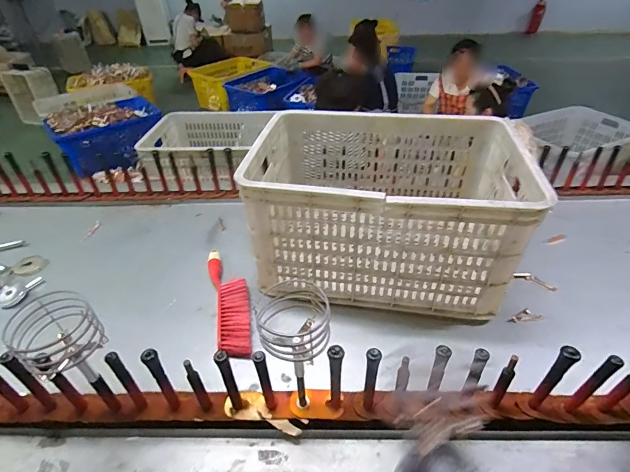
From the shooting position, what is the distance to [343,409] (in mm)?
572

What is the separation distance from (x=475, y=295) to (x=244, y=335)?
44.4cm

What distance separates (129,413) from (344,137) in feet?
2.285

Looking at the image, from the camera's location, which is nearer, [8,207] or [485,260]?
[485,260]

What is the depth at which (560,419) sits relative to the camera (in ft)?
1.825

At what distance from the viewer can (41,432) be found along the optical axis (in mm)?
577

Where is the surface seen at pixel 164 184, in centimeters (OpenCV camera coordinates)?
(-45.5, -15.7, 109.6)

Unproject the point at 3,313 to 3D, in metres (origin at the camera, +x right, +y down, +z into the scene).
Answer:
(-0.675, 0.169, 0.786)

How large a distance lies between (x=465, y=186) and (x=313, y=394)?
0.610 meters

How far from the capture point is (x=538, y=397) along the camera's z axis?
55.4 cm

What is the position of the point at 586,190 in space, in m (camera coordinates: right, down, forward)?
(0.760, -0.128, 1.014)

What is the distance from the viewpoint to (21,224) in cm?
101.4

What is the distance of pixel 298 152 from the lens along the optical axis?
908mm

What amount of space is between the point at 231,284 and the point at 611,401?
672 millimetres

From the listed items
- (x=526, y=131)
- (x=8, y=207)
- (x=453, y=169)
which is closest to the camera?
(x=453, y=169)

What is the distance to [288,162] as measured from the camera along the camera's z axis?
915mm

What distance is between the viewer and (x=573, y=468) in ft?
1.701

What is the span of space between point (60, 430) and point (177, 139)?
3.458ft

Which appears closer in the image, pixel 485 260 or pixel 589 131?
pixel 485 260

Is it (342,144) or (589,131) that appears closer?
(342,144)

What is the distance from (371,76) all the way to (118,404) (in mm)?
2134

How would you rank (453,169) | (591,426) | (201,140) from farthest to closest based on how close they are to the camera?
(201,140)
(453,169)
(591,426)

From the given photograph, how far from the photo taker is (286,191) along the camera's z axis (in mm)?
605
